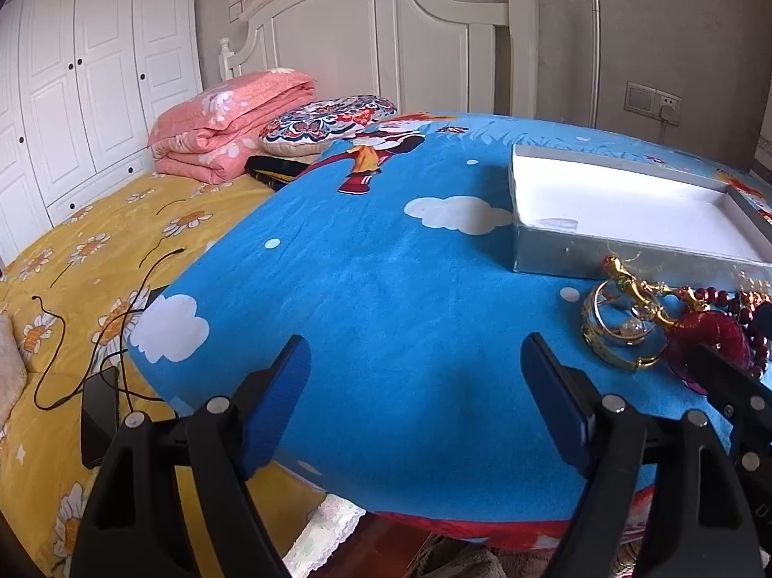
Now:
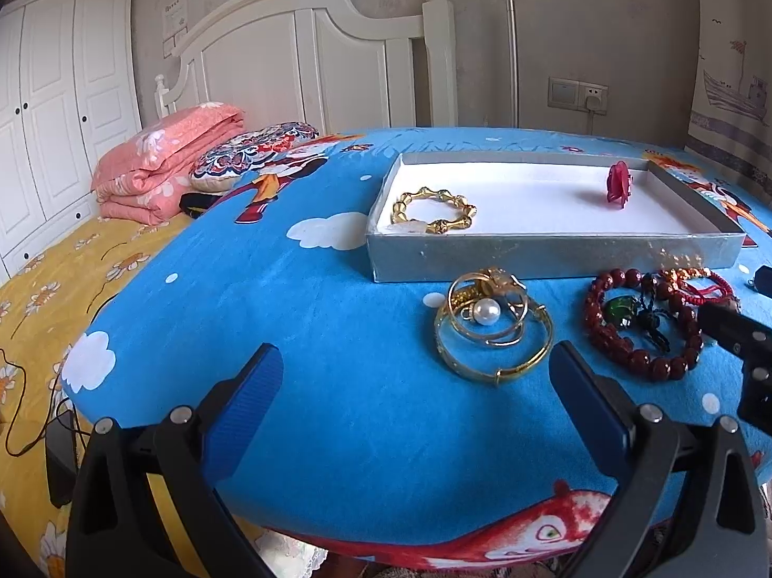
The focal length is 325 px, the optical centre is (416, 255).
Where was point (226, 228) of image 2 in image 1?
[329, 196]
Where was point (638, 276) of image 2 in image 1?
[728, 298]
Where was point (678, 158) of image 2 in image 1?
[746, 182]
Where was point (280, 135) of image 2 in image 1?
[359, 107]
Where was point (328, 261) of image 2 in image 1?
[459, 244]
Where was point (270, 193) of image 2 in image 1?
[370, 165]
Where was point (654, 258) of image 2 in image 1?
[735, 278]
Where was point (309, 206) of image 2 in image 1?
[420, 184]
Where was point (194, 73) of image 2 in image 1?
[263, 39]
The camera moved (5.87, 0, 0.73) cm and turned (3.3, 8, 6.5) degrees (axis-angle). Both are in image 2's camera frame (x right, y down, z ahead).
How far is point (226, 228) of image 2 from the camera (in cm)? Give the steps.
Match in image 1: (329, 196)
Lens distortion: too large to triangulate
Estimated depth ≈ 28.3 cm
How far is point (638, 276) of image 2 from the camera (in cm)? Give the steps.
Match in image 1: (728, 298)
Lens distortion: too large to triangulate
Estimated depth ≈ 16.7 cm
